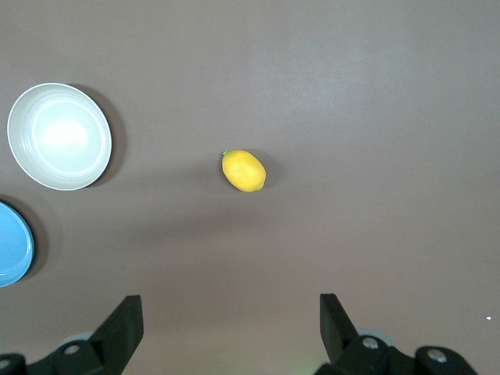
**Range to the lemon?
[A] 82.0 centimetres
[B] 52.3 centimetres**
B

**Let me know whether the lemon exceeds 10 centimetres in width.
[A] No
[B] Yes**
A

